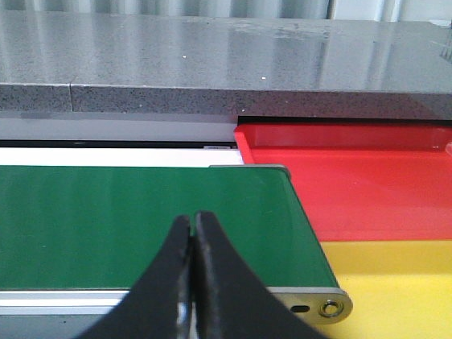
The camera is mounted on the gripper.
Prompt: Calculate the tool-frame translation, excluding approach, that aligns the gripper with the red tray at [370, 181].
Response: Aligning the claw with the red tray at [370, 181] in the end effector's frame takes 21 cm to the right and 15 cm down.

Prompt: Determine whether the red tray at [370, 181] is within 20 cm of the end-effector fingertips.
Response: no

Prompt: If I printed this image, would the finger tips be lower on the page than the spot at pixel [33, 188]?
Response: Yes.

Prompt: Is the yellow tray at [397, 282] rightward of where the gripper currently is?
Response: yes

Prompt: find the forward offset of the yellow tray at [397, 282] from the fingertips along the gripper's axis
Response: That'd be 18 cm.

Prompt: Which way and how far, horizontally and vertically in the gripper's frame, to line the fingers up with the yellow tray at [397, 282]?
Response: Move the gripper 17 cm to the right and 17 cm down.

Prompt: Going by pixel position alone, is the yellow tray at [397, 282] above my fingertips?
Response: No.

